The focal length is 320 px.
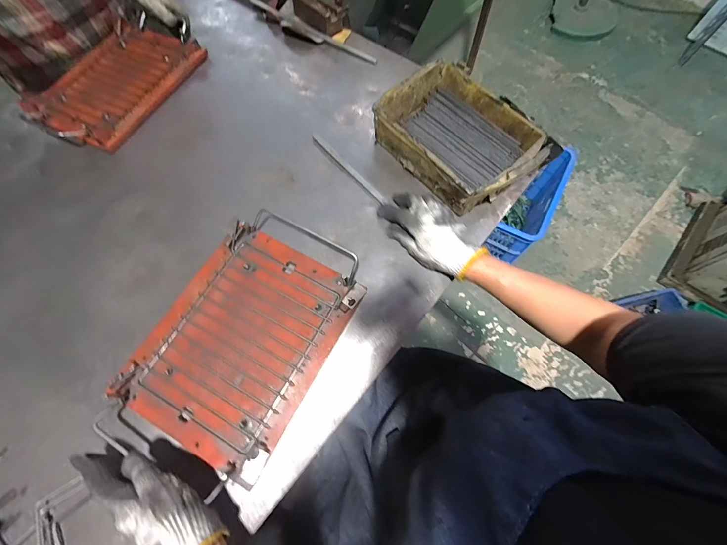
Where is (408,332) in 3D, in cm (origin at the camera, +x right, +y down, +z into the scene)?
(6.7, 9.0, 48.5)

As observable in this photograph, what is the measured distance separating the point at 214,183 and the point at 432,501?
0.576 m

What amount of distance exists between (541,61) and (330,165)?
1.685m

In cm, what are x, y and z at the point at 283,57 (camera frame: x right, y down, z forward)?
(-17.6, -47.3, 70.8)

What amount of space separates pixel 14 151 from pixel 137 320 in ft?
1.539

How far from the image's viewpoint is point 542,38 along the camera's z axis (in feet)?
5.678

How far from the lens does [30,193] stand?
0.585 metres

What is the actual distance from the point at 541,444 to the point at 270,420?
32.4 cm

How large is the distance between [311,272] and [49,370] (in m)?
0.396

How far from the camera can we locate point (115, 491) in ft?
1.146

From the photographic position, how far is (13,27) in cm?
64.3

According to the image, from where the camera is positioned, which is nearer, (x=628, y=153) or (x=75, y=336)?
(x=75, y=336)

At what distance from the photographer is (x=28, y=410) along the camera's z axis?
442 mm

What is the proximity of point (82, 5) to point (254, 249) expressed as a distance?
0.697 meters

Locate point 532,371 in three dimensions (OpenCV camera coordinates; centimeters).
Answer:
(57.9, 33.8, 110.5)

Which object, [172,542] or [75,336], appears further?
[75,336]

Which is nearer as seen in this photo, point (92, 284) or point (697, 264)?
point (92, 284)

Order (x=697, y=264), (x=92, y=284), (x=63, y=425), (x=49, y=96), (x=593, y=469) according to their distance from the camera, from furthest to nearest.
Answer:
(x=697, y=264)
(x=49, y=96)
(x=92, y=284)
(x=63, y=425)
(x=593, y=469)

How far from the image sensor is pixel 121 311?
1.616 ft

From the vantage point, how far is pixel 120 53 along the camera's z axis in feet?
2.320

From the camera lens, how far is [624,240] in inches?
50.25

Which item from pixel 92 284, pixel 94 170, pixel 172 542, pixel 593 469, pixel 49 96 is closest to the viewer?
pixel 593 469

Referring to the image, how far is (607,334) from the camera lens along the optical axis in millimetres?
369
